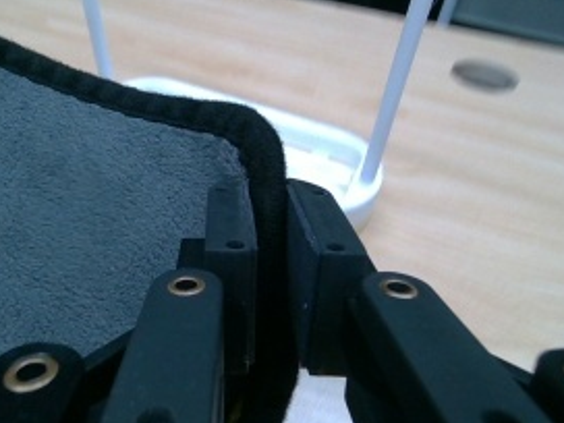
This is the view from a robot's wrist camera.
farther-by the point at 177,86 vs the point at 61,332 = 18 centimetres
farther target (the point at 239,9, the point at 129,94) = the point at 239,9
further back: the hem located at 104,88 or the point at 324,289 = the hem located at 104,88
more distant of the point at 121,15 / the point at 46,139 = the point at 121,15
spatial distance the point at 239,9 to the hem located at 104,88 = 36 centimetres
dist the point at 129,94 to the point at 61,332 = 6 centimetres
